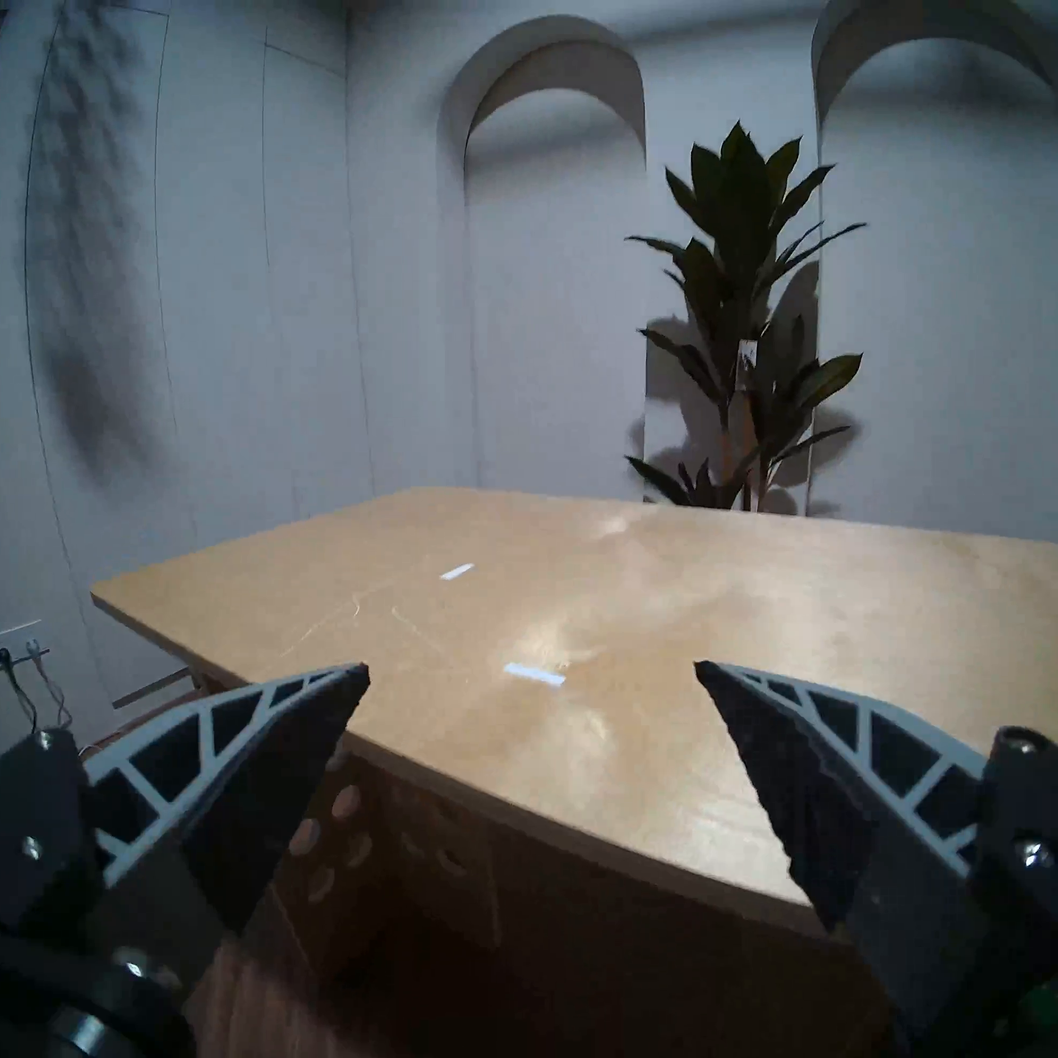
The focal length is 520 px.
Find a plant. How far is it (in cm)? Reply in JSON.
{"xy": [743, 200], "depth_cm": 109.8}
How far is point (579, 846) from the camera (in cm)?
21.9
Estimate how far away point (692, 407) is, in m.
1.56
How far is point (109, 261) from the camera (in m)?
1.22
